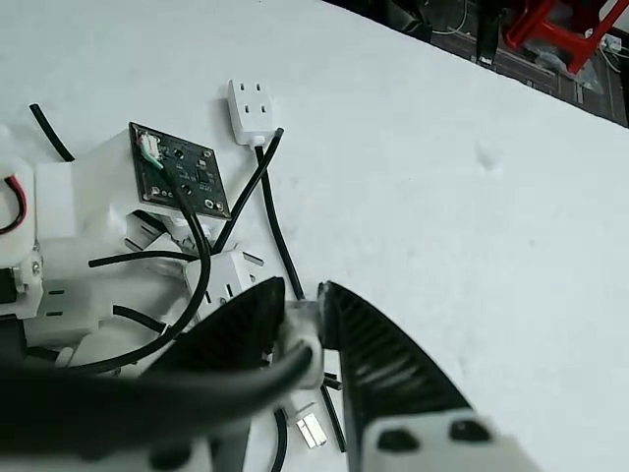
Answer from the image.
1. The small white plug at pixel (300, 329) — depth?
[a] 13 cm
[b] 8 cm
a
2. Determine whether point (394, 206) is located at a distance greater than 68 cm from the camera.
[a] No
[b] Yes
a
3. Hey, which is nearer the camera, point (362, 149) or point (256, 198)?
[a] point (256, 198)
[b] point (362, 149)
a
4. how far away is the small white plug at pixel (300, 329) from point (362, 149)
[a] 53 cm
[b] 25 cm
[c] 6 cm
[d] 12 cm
b
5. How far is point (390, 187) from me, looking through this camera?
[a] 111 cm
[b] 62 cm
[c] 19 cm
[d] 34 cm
d
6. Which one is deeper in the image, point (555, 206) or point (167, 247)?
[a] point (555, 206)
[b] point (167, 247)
a
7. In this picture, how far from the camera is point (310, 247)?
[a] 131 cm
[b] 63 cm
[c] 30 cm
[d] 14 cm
c
